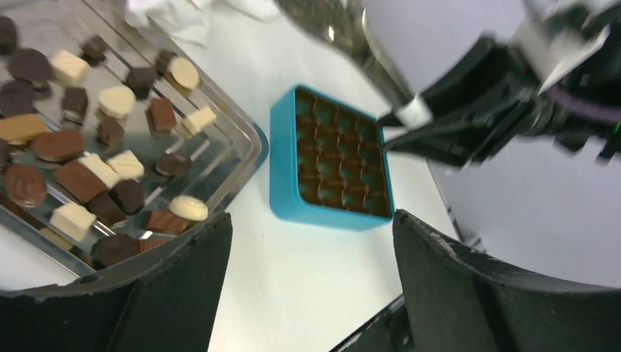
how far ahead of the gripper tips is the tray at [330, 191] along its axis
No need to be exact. 178 mm
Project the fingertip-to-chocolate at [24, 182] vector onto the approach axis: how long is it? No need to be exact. 79 mm
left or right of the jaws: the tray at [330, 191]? right
